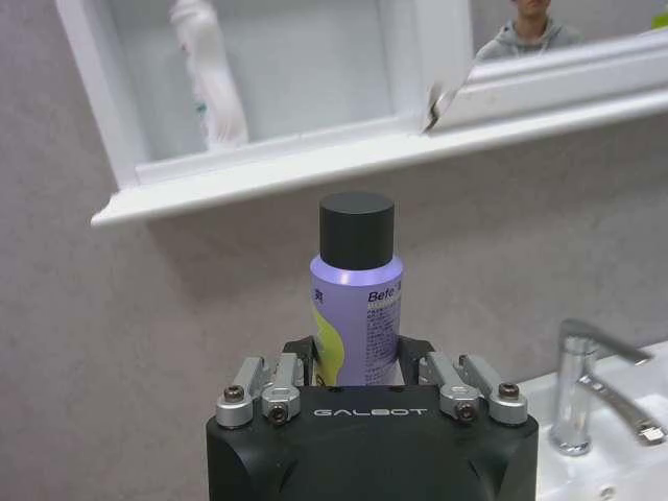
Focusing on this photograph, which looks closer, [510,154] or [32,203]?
[32,203]

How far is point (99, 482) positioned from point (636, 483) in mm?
687

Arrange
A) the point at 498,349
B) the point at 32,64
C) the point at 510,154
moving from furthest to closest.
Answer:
the point at 498,349
the point at 510,154
the point at 32,64

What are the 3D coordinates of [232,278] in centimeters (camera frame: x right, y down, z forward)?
(-12.0, 2.6, 47.7)

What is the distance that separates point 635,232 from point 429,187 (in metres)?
0.325

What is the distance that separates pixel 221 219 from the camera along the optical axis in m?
0.455

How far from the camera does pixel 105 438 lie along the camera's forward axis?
0.508 m

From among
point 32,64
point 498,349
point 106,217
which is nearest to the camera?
point 106,217

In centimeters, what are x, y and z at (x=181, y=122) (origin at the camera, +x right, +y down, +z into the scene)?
(-15.8, -13.6, 41.8)

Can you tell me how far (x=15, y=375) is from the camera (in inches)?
18.29

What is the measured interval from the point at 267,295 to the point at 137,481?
31.1cm

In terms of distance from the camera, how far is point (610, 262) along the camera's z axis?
0.580 m

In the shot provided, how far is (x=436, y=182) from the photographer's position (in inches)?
19.32

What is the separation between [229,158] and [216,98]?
54 millimetres

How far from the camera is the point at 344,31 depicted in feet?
1.396

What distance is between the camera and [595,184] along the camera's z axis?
54.1cm

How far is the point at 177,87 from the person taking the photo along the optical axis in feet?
1.336

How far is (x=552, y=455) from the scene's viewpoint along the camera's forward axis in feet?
1.809

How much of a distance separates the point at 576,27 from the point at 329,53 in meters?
0.253

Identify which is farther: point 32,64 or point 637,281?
point 637,281

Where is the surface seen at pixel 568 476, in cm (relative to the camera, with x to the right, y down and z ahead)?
(29.9, 28.4, 52.4)

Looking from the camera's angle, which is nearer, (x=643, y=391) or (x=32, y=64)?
(x=32, y=64)

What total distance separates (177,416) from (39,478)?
18.5cm
